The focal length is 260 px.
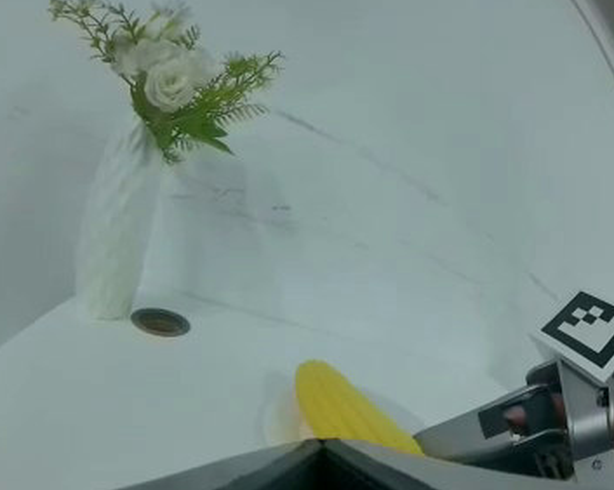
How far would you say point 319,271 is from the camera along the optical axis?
0.450 m

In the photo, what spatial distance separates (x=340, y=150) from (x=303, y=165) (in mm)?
68

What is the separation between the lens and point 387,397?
29.6 centimetres

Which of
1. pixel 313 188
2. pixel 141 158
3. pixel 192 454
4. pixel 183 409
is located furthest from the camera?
pixel 313 188

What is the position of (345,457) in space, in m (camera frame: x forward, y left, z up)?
(0.072, -0.014, -0.074)

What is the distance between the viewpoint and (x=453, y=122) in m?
0.487

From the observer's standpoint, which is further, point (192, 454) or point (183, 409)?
point (183, 409)

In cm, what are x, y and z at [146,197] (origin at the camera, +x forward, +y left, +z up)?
(24.6, 15.7, 5.3)

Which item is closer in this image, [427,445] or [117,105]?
[427,445]

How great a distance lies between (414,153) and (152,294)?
1.628 ft

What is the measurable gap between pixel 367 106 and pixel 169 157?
0.332m

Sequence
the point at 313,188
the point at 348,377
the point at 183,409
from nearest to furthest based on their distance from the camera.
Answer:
the point at 183,409 → the point at 348,377 → the point at 313,188

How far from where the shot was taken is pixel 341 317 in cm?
47.1

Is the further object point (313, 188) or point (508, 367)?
point (508, 367)

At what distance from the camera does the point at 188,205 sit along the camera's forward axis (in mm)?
385

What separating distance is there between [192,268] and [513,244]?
729 mm

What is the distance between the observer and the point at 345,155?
0.440 m

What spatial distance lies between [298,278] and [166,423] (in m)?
0.318

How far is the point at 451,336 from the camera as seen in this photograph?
0.555 m

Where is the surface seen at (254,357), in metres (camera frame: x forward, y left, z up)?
(0.285, 0.063, -0.130)

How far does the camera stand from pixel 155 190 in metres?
0.256

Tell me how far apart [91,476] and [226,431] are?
0.098m

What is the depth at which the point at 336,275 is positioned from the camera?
0.460 meters
